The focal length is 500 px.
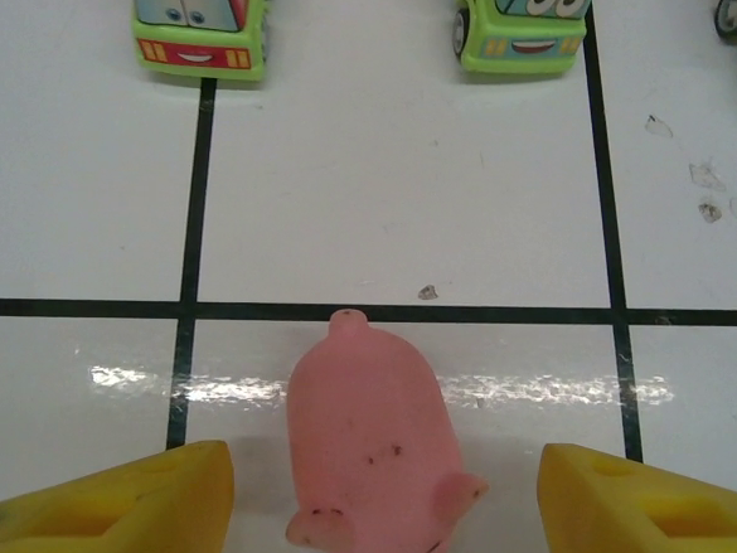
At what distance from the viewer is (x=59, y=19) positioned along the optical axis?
128 millimetres

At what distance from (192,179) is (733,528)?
0.393 ft

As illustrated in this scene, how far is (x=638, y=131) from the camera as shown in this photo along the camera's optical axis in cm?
12.8

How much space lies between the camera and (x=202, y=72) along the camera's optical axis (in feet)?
0.39

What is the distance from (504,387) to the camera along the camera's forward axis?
0.363 ft

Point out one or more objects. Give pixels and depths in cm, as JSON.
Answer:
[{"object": "pale pink pig", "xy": [371, 465], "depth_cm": 8.2}]

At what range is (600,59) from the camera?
133 mm

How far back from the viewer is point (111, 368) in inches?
4.26

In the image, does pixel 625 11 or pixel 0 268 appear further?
pixel 625 11

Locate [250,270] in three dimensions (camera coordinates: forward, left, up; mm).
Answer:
(115, 27, 1)

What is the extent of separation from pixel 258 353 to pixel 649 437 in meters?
0.09

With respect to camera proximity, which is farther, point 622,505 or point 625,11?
point 625,11

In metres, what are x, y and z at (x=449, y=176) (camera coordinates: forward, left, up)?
(0.122, -0.020, 0.024)

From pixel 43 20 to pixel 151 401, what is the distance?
101 mm

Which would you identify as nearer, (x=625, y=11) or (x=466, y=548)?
(x=466, y=548)

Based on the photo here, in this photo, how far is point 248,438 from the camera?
0.11 m

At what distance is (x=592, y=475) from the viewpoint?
0.245 feet

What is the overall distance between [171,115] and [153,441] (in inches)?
3.02
